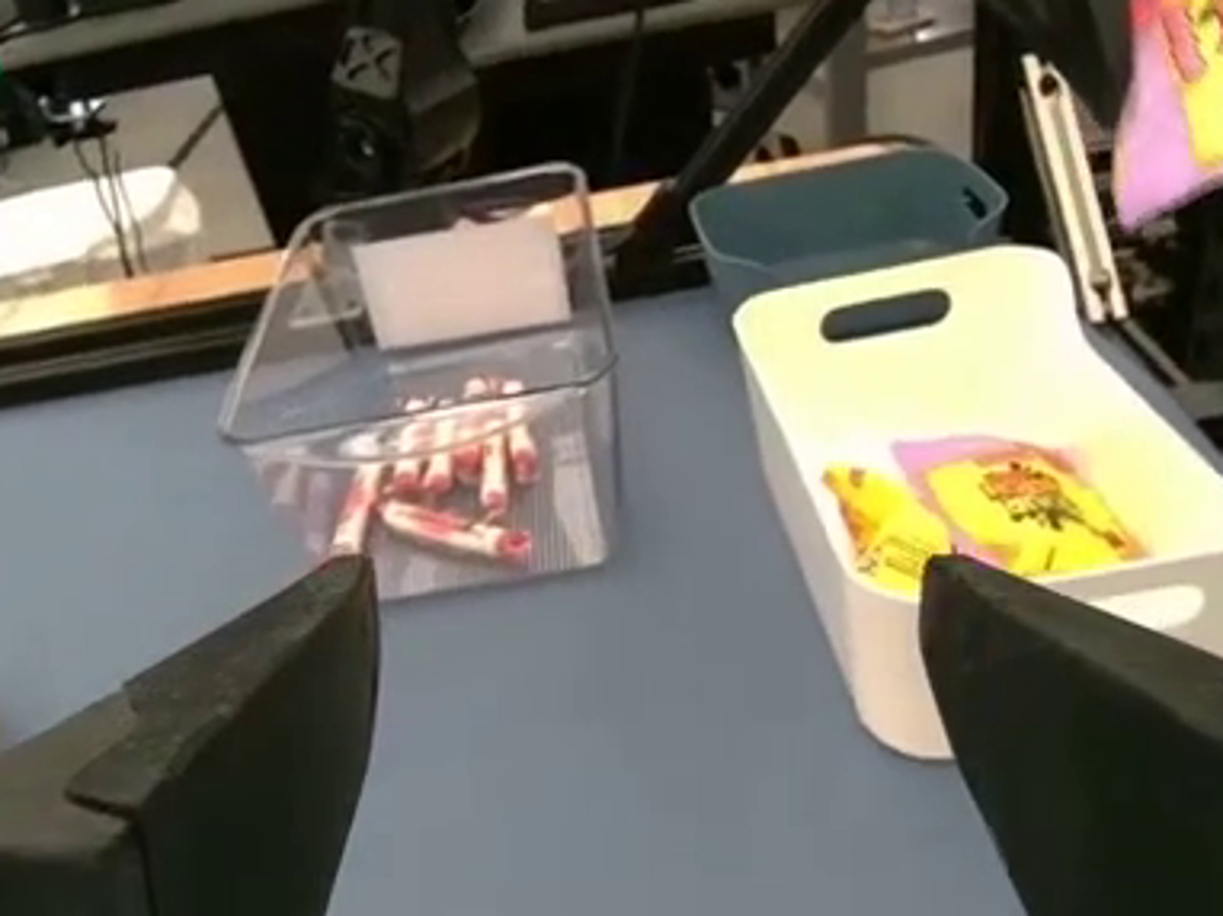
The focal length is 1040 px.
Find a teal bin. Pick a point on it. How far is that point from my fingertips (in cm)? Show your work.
Where the fingertips would meet: pixel (652, 620), depth ≈ 11.0 cm
Teal bin: pixel (885, 209), depth ≈ 59.6 cm
Ahead = object depth − fingertip depth = 59.6 − 11.0 = 48.6 cm
Right of the fingertips ≈ 17.9 cm
Down from the fingertips ≈ -15.1 cm
Straight-line distance = √(ahead² + right² + down²) = √(48.6² + 17.9² + (-15.1)²) = 53.9 cm
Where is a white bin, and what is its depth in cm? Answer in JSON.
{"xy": [1000, 369], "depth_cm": 44.8}
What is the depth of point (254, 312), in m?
0.691
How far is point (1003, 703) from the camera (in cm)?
9.0
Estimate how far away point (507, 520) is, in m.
0.422
